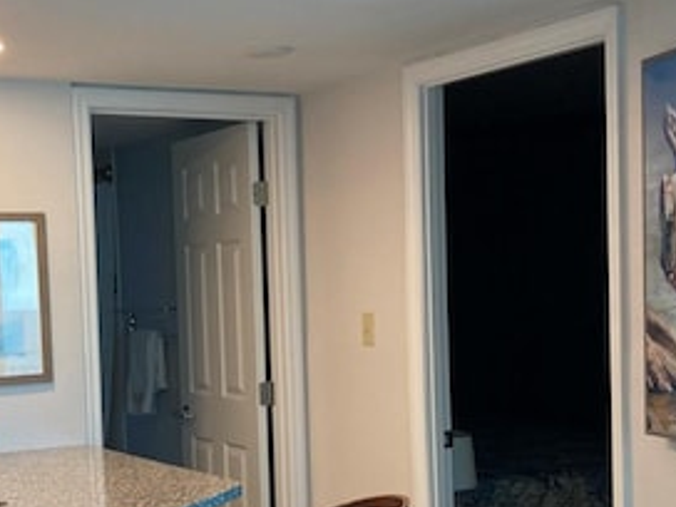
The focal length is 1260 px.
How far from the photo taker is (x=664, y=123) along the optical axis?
2.99m

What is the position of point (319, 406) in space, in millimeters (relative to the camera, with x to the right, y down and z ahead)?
(-68, 554, 4559)

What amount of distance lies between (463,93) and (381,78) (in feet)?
3.41

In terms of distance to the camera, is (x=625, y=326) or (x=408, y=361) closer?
(x=625, y=326)

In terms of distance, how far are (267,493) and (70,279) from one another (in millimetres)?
1139

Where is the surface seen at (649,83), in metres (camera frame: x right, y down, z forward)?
(0.72, -0.39, 3.05)

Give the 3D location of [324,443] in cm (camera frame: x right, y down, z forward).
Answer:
(-5, 69, 453)

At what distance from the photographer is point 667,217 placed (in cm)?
298

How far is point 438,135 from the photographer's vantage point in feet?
13.2

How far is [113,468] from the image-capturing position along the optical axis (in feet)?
11.5

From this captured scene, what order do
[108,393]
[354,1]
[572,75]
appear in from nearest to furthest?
[354,1], [572,75], [108,393]

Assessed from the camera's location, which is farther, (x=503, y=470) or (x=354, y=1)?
(x=503, y=470)

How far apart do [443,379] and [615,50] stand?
124cm

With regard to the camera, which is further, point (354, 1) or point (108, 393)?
point (108, 393)

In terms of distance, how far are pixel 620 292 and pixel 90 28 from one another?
1514mm

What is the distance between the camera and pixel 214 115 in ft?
14.7

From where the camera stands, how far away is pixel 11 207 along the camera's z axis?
4085 mm

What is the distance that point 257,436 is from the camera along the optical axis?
470 cm

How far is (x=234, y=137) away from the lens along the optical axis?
4789 millimetres

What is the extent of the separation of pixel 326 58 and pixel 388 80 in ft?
0.92

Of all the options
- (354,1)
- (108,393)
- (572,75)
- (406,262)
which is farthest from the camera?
(108,393)

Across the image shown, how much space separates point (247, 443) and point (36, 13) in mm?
2155

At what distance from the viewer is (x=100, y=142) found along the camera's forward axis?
6031 millimetres
